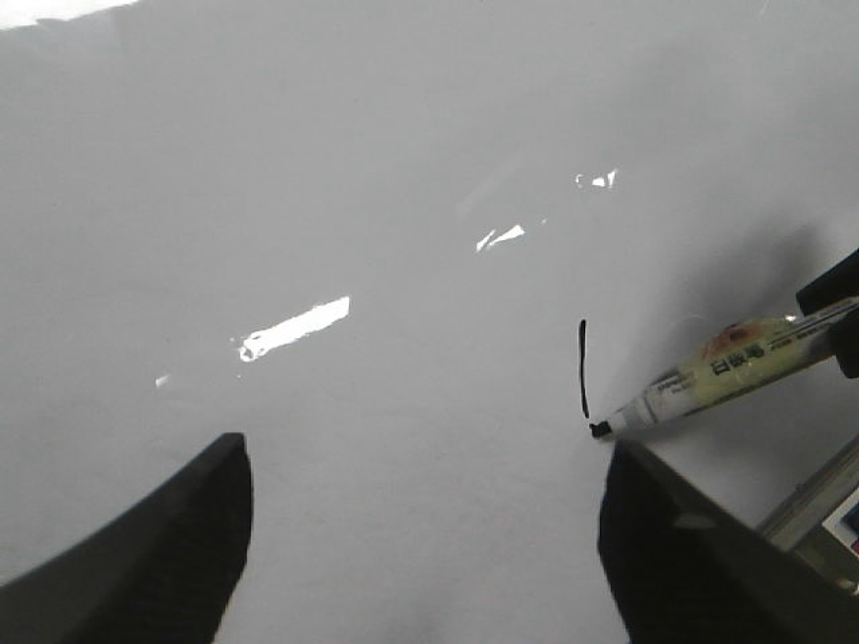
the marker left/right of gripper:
Right.
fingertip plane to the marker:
115 mm.
